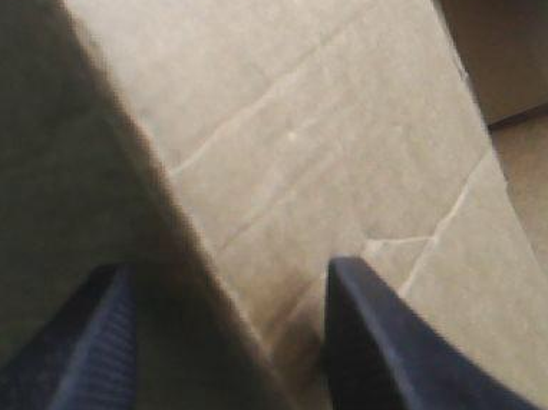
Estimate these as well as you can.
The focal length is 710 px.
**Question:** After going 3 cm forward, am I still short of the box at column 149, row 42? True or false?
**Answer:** false

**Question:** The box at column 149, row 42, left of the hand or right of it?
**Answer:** left

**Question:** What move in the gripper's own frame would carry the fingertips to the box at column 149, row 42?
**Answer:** left: 1.3 cm / up: 4.4 cm / forward: 1.2 cm

